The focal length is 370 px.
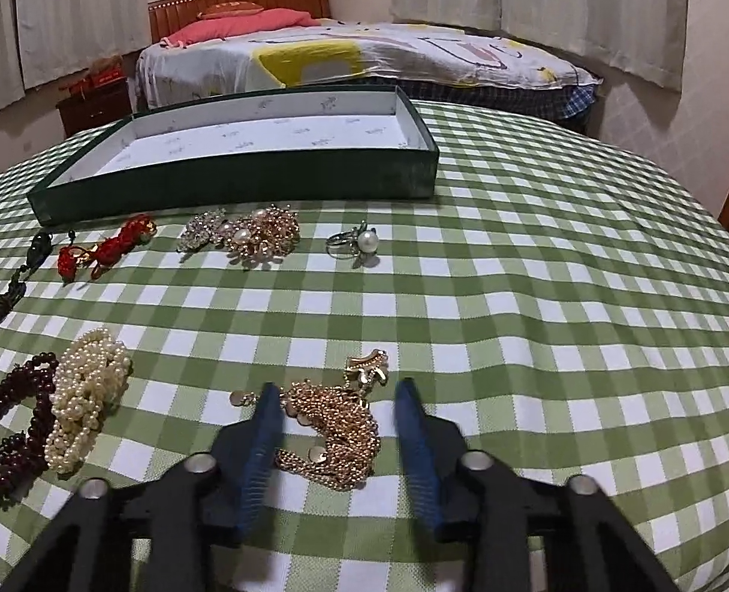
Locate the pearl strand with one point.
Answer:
(90, 395)

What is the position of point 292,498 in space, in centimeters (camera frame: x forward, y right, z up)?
(9.9, -2.1, -6.2)

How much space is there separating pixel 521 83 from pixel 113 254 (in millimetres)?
1150

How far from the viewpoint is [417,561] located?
0.09 m

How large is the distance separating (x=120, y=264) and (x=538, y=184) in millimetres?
310

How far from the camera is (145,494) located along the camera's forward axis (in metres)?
0.06

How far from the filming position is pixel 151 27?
5.255ft

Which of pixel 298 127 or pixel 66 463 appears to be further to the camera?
pixel 298 127

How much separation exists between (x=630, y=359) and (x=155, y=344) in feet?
0.72

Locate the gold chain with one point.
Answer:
(339, 434)

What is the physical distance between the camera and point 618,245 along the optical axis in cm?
21.1

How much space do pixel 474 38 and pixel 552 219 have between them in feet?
4.59

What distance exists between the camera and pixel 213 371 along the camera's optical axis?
0.444ft

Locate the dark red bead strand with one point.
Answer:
(9, 440)

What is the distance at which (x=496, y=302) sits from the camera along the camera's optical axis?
0.537ft

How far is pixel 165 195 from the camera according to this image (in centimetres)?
22.1

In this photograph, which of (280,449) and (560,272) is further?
(560,272)

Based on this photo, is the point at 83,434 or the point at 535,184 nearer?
the point at 83,434

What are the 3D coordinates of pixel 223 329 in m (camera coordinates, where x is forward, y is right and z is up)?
(0.151, -0.061, -0.015)

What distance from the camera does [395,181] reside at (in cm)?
22.4
